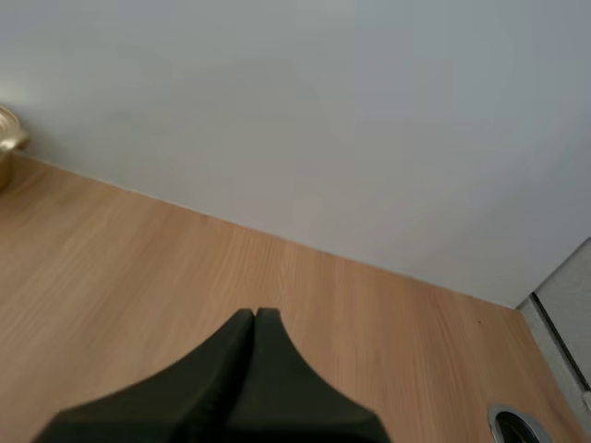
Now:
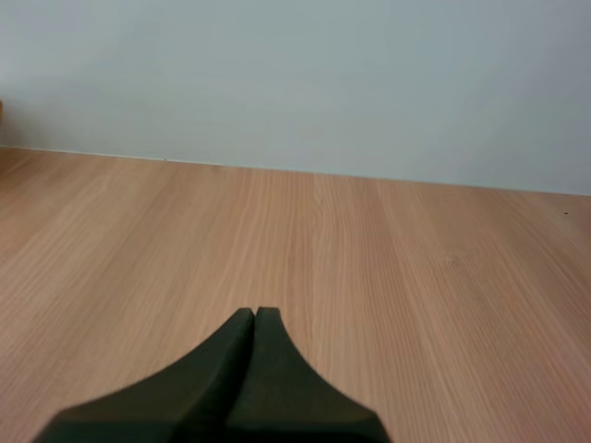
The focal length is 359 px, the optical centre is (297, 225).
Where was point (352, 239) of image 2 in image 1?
[300, 317]
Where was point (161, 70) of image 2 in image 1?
[175, 133]
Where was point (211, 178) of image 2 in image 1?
[198, 228]
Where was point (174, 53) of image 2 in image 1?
[190, 124]
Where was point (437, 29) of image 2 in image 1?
[409, 162]
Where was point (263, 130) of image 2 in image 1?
[252, 198]
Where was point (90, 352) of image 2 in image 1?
[77, 390]
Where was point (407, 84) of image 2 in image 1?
[377, 194]
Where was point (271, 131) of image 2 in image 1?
[258, 200]
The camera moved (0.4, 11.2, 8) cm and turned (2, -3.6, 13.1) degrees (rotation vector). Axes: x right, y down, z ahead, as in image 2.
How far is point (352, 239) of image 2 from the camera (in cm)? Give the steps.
Same point in image 1: (300, 317)
Lens distortion: small
Corrected for the turn = (300, 317) rotated by (-2, 3.6, -13.1) degrees = (345, 325)
Shift in y = 325 - 239 = 86 px
Pixels from centre = 325 - 225 = 100 px
Depth = (focal length * move down - pixels from centre * move ahead) / shift = (359 * 11.2 - 100 * 8) / 86 = (4020.8 - 800) / 86 = 3220.8 / 86 = 37.5 cm
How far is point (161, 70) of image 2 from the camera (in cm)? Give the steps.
Same point in image 1: (175, 133)
Lens distortion: small
Corrected for the turn = (175, 133) rotated by (-2, 3.6, -13.1) degrees = (185, 174)
Shift in y = 174 - 70 = 104 px
Pixels from centre = 174 - 225 = -51 px
Depth = (focal length * move down - pixels from centre * move ahead) / shift = (359 * 11.2 - (-51) * 8) / 104 = (4020.8 - (-408)) / 104 = 4428.8 / 104 = 42.6 cm
